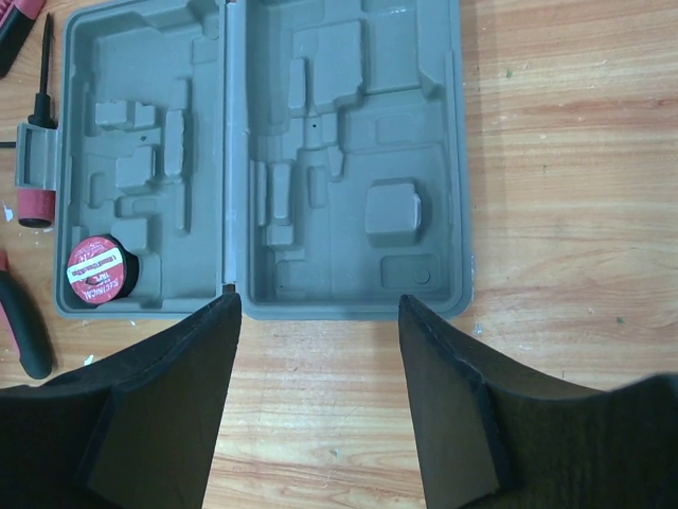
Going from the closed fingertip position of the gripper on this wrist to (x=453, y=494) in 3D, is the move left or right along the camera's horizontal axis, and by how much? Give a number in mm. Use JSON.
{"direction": "right", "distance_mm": 31}

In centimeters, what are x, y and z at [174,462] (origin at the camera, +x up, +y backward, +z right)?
(-4.6, -9.0, -3.6)

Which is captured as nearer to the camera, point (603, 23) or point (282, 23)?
point (603, 23)

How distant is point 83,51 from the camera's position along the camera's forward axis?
277 millimetres

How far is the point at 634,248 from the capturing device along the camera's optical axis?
0.19 meters

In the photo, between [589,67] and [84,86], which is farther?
[84,86]

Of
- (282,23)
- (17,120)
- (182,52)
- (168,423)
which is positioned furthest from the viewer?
(17,120)

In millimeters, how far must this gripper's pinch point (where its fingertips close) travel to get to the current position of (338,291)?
76

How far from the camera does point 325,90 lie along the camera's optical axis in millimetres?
222

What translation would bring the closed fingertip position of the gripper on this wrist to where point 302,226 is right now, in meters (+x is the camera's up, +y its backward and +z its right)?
(0.034, -0.082, -0.012)

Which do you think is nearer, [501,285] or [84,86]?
[501,285]

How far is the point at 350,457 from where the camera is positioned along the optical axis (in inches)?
8.77

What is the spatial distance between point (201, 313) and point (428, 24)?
18.1 cm

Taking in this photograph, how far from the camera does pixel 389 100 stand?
225 mm

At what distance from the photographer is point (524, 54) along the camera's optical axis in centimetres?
21.5

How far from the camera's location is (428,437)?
105 millimetres

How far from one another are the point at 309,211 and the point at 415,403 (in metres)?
0.14

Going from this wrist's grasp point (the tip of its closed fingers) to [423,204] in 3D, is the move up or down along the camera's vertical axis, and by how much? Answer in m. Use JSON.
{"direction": "up", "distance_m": 0.044}

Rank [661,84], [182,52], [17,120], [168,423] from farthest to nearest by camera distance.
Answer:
[17,120], [182,52], [661,84], [168,423]

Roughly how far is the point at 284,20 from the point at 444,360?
23.0cm

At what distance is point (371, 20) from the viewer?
0.743ft

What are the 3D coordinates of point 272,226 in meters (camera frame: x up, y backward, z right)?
(0.014, -0.230, -0.035)

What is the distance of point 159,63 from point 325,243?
16.9 centimetres

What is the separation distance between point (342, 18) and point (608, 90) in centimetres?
14.4

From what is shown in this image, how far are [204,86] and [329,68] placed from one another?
87mm

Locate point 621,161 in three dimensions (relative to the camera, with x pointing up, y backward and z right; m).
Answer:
(0.044, -0.199, 0.139)

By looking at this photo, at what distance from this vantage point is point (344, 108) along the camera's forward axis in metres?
0.23
